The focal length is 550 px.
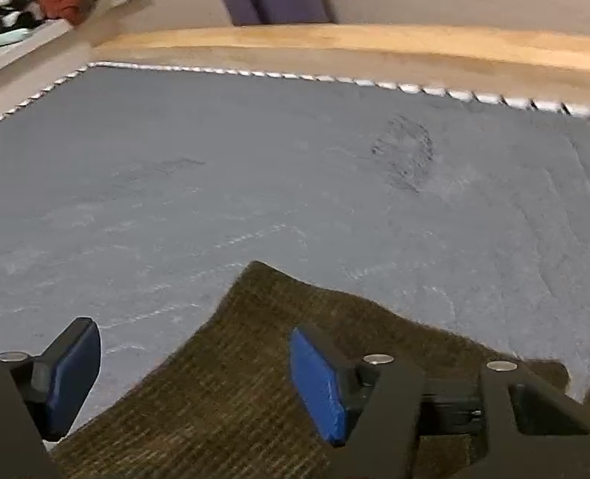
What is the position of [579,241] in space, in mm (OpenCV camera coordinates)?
(191, 4, 338)

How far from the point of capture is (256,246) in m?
0.45

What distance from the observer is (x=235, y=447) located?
11.58 inches

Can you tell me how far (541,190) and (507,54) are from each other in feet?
0.61

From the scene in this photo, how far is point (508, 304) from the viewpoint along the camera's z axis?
322mm

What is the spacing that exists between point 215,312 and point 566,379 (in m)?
0.24

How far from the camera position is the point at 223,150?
0.62m

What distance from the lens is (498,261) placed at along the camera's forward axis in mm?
352

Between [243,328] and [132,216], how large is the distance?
9.64 inches

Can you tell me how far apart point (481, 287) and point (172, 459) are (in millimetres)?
212

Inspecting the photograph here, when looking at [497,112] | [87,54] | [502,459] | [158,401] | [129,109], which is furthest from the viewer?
[87,54]

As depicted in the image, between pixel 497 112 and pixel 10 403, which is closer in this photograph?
pixel 10 403

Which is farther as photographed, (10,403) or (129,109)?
(129,109)

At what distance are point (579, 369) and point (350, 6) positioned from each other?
1024 mm

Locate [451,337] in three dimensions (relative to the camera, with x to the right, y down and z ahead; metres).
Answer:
(0.093, 0.057, 0.317)

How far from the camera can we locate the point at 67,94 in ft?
3.55

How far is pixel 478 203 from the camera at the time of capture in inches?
15.90

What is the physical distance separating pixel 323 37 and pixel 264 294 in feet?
1.44

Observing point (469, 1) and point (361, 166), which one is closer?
point (361, 166)

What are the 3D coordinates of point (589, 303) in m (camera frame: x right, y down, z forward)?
(0.177, 0.040, 0.299)

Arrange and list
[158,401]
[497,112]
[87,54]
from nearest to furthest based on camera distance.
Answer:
[158,401] → [497,112] → [87,54]

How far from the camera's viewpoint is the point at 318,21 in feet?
3.63

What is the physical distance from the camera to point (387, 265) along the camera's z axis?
1.266ft
